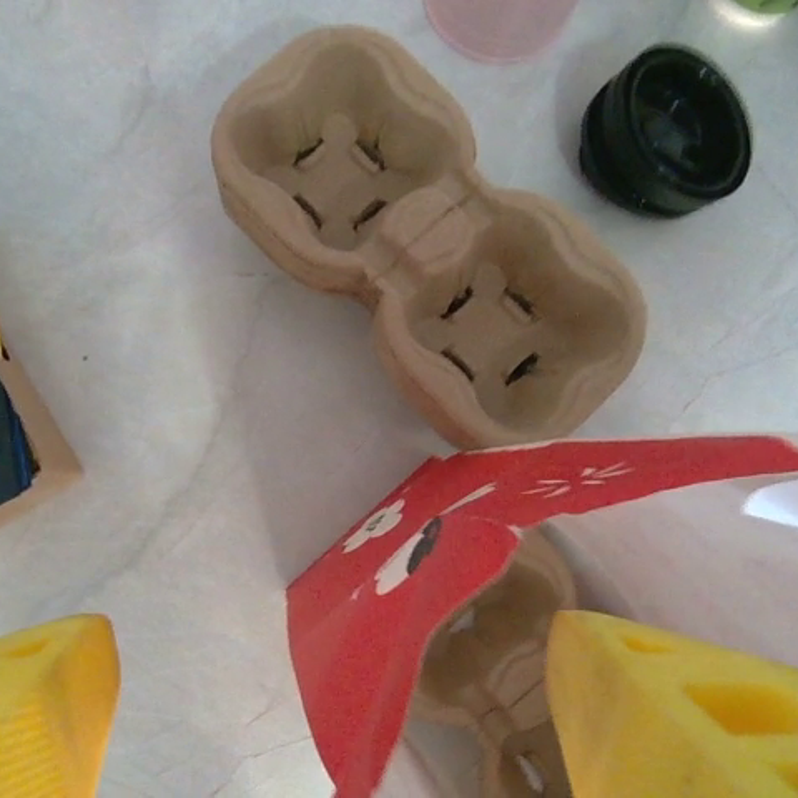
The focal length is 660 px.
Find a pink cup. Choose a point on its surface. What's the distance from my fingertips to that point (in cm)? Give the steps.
Where the fingertips would meet: pixel (330, 648), depth ≈ 9.3 cm
Pink cup: pixel (484, 29), depth ≈ 38.1 cm
Forward = object depth − fingertip depth = 38.1 − 9.3 = 28.8 cm
Right of the fingertips ≈ 9.3 cm
Down from the fingertips ≈ -25.4 cm
Distance = √(forward² + right² + down²) = √(28.8² + 9.3² + (-25.4)²) = 39.5 cm
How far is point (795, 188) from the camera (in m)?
0.40
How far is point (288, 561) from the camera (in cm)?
35.2
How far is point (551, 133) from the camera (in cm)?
39.2
